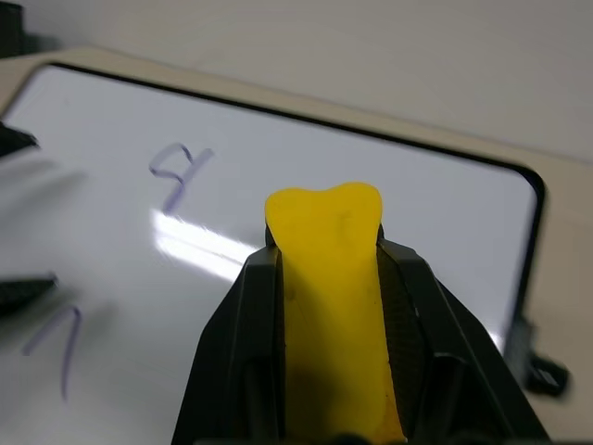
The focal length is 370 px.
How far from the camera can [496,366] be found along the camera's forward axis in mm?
62

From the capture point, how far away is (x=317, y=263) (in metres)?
0.096

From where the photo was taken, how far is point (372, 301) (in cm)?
9.1

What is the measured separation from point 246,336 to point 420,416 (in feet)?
0.118

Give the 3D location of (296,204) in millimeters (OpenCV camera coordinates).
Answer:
(1, -5, 105)

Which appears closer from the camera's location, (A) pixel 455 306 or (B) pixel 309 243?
(A) pixel 455 306

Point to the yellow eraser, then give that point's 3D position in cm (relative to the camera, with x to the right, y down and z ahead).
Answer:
(332, 279), at (1.0, 1.5, 9.4)

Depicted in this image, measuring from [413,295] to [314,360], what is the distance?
0.103ft

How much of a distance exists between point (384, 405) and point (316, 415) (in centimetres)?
1.6

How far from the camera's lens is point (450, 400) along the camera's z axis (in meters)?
0.064

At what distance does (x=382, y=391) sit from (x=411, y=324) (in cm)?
2.7

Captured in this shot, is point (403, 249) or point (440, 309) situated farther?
point (403, 249)

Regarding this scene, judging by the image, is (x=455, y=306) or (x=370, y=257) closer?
(x=455, y=306)

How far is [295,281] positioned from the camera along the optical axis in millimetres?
94

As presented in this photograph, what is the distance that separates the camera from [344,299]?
9.2 cm

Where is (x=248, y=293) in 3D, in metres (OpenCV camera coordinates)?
(-0.009, 0.014, 0.074)

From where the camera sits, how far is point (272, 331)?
65 millimetres

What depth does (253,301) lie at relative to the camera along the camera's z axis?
71mm
